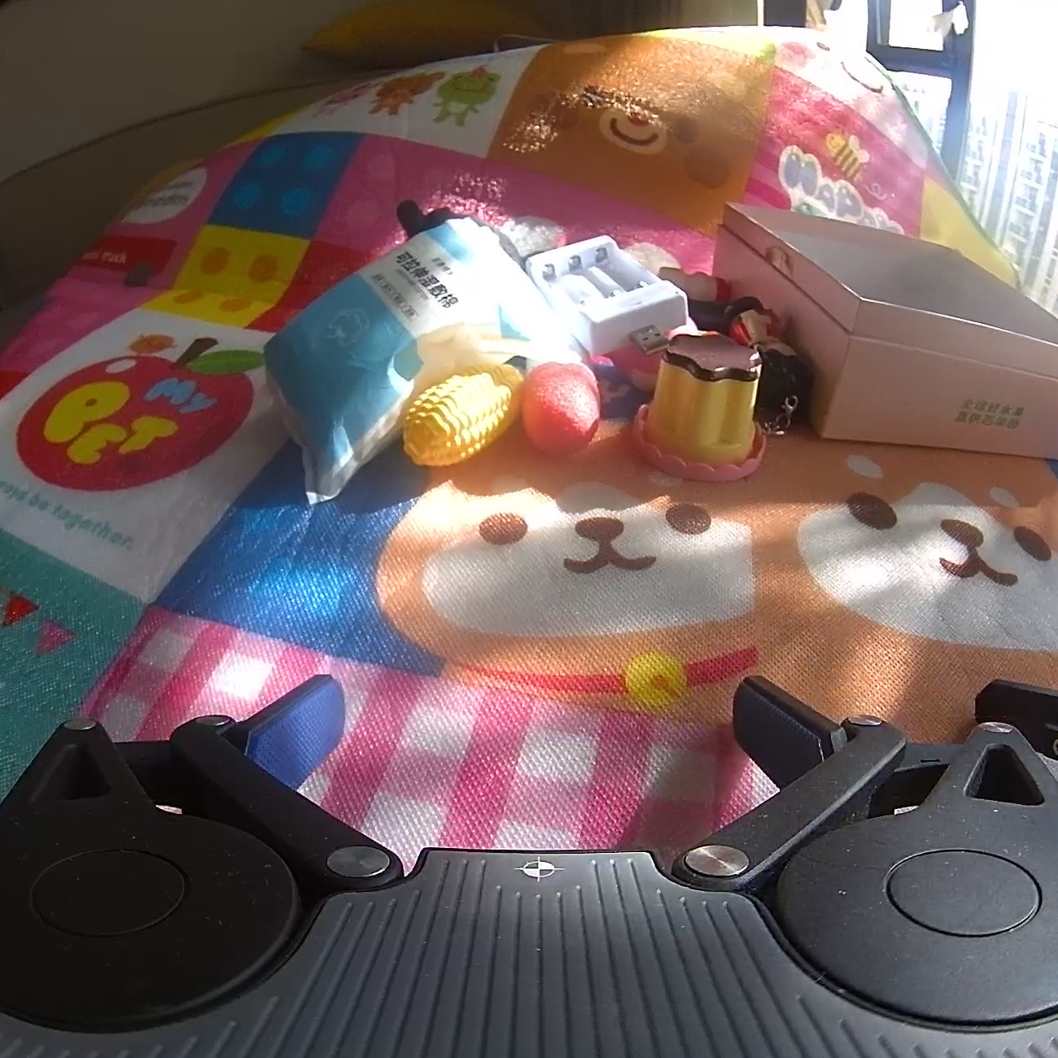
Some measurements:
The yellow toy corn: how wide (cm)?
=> 3.1 centimeters
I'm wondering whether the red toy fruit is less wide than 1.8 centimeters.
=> No
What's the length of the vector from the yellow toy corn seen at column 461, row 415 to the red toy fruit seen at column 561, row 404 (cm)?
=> 3.8 centimeters
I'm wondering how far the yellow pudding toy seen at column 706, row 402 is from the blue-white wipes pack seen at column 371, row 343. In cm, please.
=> 12.6 centimeters
